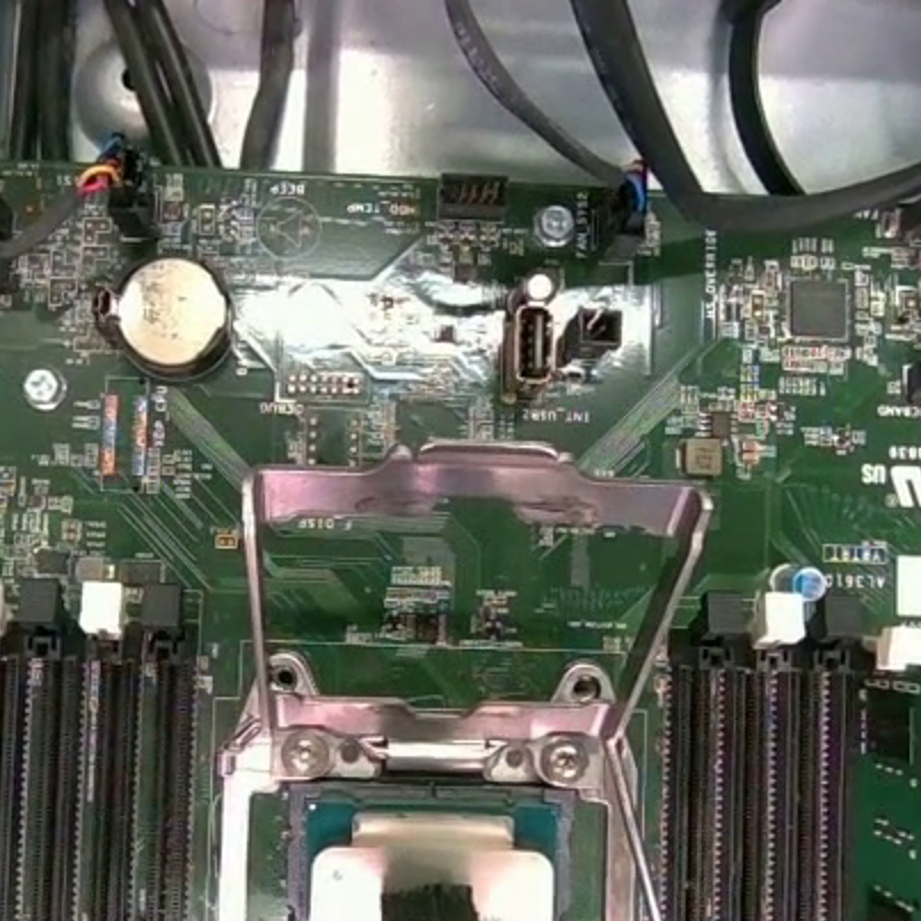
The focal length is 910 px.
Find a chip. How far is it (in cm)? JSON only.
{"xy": [819, 302], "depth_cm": 17.3}
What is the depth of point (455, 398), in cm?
17.1
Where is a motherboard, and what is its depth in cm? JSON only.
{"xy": [844, 652], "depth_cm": 15.9}
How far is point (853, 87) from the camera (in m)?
0.190
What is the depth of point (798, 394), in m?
0.173
